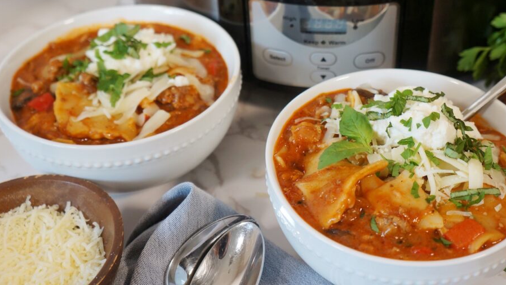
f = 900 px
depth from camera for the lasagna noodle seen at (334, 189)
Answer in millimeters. 494 mm
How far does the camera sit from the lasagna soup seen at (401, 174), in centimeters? 50.4 cm
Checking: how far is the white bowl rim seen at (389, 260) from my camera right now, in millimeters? 457 mm
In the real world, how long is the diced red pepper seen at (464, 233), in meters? 0.019 m
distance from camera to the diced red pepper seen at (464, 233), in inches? 18.8 in
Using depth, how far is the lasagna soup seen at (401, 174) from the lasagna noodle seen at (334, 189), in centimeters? 4.0 cm
